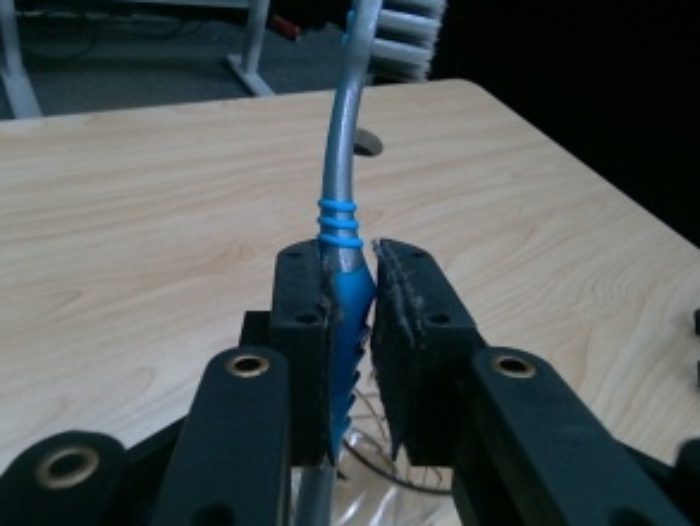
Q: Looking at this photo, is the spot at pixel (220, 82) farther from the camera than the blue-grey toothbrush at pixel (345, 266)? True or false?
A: True.
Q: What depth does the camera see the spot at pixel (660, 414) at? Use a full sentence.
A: The distance between the lens and the spot at pixel (660, 414) is 35.5 cm.
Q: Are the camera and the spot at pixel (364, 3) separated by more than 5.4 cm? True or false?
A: True.
